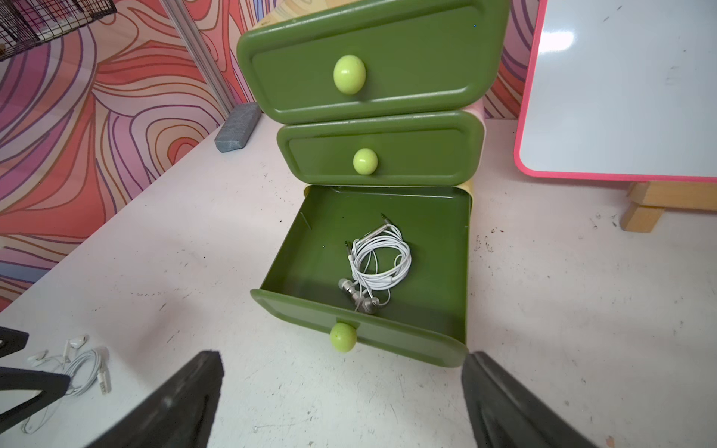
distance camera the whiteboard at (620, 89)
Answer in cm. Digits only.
21.9
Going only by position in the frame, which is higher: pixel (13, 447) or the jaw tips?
the jaw tips
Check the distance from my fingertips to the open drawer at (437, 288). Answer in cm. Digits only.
19.9
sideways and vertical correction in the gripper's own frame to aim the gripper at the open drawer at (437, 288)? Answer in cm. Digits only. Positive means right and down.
[9.6, 8.9]
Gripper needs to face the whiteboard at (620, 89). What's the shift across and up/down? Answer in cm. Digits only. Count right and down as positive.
[23.8, -8.8]
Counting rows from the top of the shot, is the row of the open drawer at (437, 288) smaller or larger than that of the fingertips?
smaller
